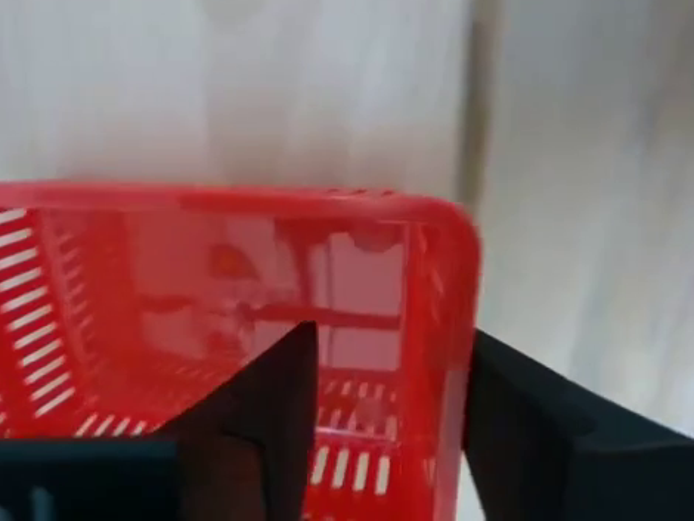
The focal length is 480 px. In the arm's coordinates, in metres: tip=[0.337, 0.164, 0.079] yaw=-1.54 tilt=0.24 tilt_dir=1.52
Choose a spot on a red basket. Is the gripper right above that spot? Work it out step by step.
Red basket: pixel (70, 301)
Spot straight below the gripper: (408, 255)
Gap right in the image ≈ -0.135 m
Gap up in the image ≈ -0.025 m
Image right, in the arm's axes = (cos(yaw), sin(yaw)) = (cos(-1.54), sin(-1.54)) = (0.031, -1.000)
Image up, in the arm's axes = (-sin(yaw), cos(yaw)) = (1.000, 0.031)
Move = gap right × image right + gap up × image up = -0.135 × (0.031, -1.000) + (-0.025) × (1.000, 0.031) = (-0.029, 0.134) m
New position = tip + move = (0.337, 0.164) + (-0.029, 0.134) = (0.308, 0.298) m
Distance to move = √((-0.029)² + 0.134²) = 0.137 m
Lined up (within 0.02 m)? 0.137 ≥ 0.02, so no
